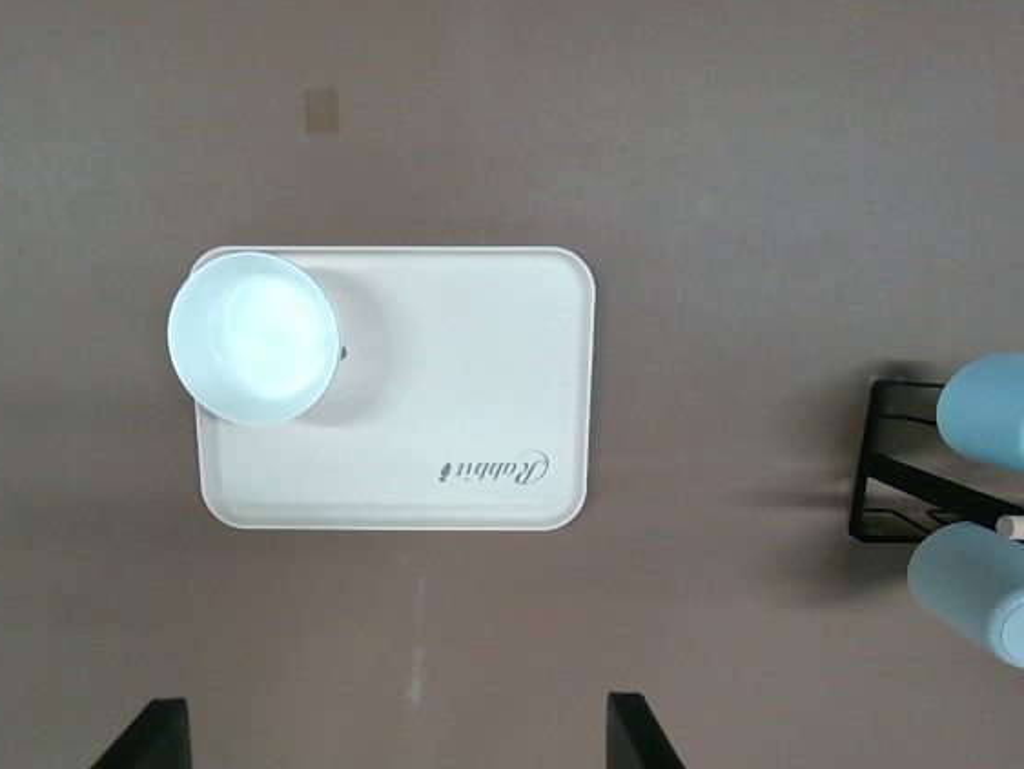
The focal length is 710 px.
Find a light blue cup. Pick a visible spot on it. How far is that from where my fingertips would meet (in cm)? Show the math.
Where the fingertips would meet: at (402, 708), depth ≈ 16.4 cm
Light blue cup: at (981, 401), depth ≈ 44.3 cm
Forward = object depth − fingertip depth = 44.3 − 16.4 = 27.9 cm
Right of the fingertips ≈ 34.9 cm
Down from the fingertips ≈ -8.7 cm
Total distance = √(forward² + right² + down²) = √(27.9² + 34.9² + (-8.7)²) = 45.5 cm
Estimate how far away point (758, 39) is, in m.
0.497
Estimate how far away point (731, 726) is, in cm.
61.4
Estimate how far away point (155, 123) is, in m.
0.513
